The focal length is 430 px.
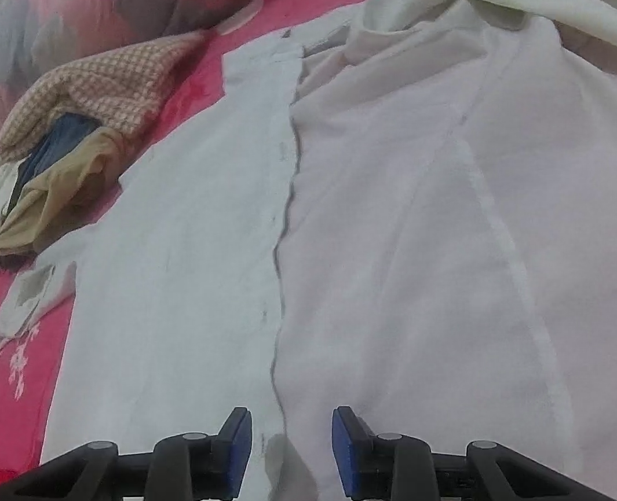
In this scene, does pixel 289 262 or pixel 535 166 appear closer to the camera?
pixel 535 166

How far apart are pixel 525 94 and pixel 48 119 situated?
531 millimetres

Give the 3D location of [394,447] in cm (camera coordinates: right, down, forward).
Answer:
(2.1, 4.5, 9.2)

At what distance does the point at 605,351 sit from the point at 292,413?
12.5 centimetres

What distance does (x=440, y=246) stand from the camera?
17.6cm

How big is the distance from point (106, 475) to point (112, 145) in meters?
0.484

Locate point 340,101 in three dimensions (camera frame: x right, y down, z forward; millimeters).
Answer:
(22, -100, 279)

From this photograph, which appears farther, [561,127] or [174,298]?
[174,298]

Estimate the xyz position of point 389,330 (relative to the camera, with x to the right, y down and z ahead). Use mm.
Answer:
(32, 31, 170)

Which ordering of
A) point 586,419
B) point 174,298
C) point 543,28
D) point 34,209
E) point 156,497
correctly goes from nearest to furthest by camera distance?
point 156,497
point 586,419
point 543,28
point 174,298
point 34,209

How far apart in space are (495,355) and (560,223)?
0.198ft

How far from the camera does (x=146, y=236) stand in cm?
32.5

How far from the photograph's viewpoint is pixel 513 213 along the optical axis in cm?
16.6

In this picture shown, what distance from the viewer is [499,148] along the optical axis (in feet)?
0.573

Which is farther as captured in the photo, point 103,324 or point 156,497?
point 103,324

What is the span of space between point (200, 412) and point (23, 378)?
0.962 feet

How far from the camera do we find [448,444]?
0.426ft

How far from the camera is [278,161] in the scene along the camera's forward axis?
28.1cm

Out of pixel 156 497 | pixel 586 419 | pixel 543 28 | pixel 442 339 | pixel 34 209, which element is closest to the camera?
pixel 156 497

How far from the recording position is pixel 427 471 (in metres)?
0.076

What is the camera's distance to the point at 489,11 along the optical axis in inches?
9.00

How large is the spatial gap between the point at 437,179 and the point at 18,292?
0.543m

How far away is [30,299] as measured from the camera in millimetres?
460
